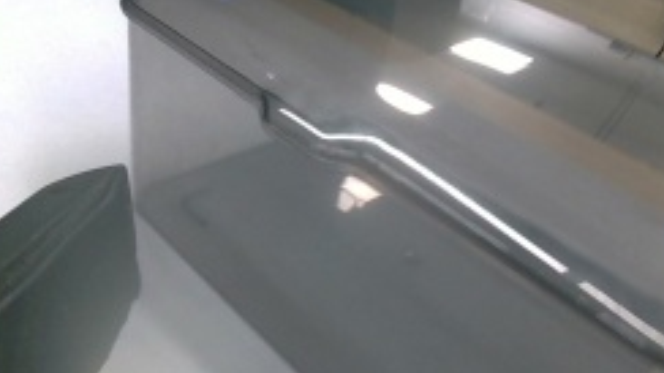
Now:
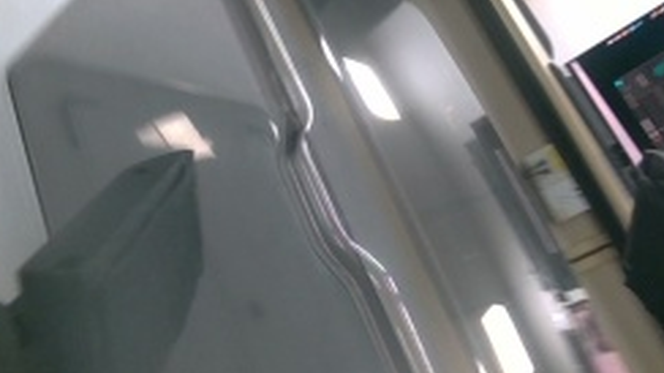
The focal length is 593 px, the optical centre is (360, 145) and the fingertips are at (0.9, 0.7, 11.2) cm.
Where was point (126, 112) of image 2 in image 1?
[234, 182]
